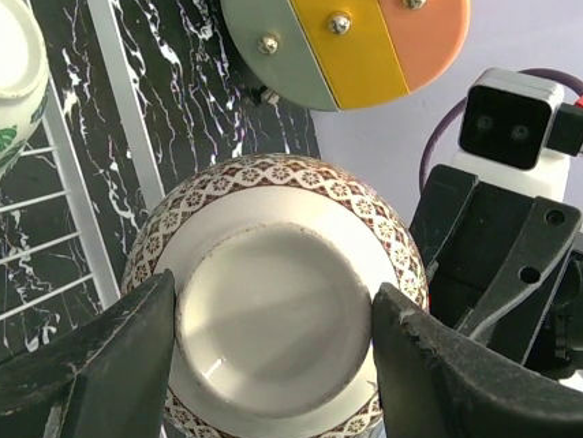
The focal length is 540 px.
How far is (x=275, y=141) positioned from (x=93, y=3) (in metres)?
0.406

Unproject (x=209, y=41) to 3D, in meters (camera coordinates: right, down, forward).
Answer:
(-0.086, -0.186, 0.561)

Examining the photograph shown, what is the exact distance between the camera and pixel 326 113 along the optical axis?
2.710 ft

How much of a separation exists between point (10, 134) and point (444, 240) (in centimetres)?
20.3

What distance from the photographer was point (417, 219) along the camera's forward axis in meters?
0.258

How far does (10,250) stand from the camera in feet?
1.056

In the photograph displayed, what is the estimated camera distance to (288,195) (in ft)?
0.527

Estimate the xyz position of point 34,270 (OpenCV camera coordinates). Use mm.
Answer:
(-163, 33, 335)

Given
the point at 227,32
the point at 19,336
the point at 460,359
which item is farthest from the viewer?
the point at 227,32

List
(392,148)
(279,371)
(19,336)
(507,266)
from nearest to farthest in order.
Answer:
(279,371)
(507,266)
(19,336)
(392,148)

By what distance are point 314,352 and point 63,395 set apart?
85 millimetres

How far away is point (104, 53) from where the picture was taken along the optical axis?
0.917ft

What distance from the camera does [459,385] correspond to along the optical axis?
7.7 centimetres

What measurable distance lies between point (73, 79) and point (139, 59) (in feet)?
0.279

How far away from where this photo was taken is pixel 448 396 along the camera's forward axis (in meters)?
0.079

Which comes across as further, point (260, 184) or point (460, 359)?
point (260, 184)

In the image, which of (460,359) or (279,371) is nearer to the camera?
(460,359)

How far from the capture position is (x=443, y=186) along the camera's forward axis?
0.870ft

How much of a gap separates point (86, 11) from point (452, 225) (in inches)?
12.68

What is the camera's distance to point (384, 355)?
0.411 ft

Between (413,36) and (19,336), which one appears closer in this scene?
(19,336)

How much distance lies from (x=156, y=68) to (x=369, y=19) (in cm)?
21.0

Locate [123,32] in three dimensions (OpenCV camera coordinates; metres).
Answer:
(-0.140, -0.155, 0.441)
